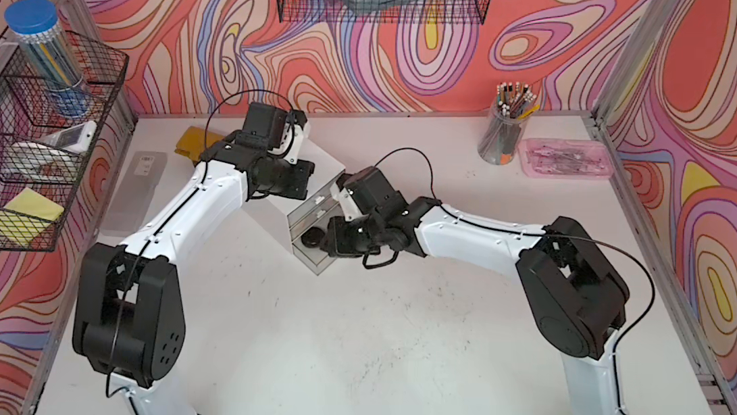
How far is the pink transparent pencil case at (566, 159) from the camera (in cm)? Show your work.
Real size ≈ 21.7 cm
Endpoints: (518, 159), (613, 159)
Size in the image = 613 - 518 = 95 px
Focal length ≈ 500 px
Depth = focal length * real size / size in the image = 500 * 21.7 / 95 = 114.2 cm
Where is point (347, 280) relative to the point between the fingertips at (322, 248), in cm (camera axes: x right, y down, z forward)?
4.7, 6.9, 3.4
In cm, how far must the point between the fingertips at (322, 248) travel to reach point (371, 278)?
11.8
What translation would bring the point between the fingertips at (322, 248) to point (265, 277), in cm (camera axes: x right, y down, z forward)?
-11.1, 6.1, 3.0
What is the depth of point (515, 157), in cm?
114.0
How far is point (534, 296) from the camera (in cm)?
53.2
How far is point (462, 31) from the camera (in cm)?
109.6
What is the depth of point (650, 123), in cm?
108.4
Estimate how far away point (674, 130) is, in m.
1.00
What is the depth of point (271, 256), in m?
0.99
